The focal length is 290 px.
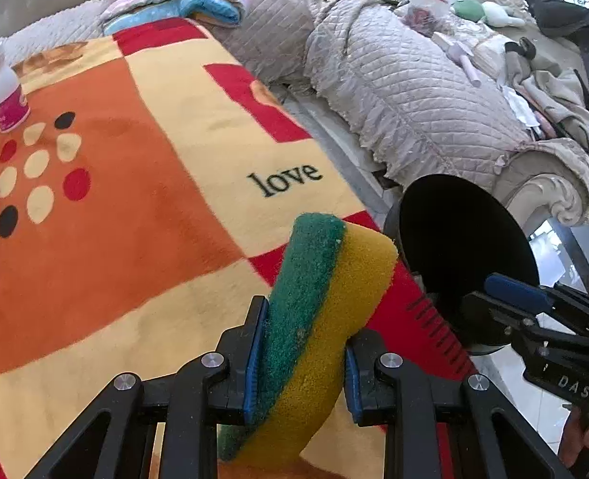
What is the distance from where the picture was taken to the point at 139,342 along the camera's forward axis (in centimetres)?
14.4

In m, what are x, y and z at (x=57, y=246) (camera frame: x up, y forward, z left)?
(-0.006, 0.159, 0.169)

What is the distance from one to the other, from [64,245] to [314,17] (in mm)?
1161

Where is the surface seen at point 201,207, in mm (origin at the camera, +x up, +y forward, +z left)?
(22, 193, 63)

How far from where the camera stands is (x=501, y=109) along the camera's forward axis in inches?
24.45

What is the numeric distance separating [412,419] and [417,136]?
2.643 ft

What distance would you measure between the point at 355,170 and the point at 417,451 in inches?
38.02

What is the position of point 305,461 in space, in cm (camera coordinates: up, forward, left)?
(-12.2, 12.8, -0.5)

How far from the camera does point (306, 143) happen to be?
25.0 centimetres

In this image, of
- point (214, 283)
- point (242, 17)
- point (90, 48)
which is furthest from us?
point (242, 17)

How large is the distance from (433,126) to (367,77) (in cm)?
29.9

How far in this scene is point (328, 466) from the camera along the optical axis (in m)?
0.13

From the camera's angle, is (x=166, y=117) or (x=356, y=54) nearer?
(x=166, y=117)

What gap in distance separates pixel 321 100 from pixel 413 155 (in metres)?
0.50

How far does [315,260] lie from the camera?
0.263 ft

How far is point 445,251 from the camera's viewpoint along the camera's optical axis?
1.238ft

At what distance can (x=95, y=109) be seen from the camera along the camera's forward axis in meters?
0.23

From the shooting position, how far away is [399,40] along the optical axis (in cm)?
72.9

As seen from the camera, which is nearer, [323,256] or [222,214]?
[323,256]

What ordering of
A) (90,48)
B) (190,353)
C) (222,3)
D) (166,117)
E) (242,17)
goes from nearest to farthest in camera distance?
(190,353) < (166,117) < (90,48) < (222,3) < (242,17)

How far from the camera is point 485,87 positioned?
653mm

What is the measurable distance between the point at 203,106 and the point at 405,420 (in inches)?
10.88

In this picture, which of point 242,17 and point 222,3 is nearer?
point 222,3
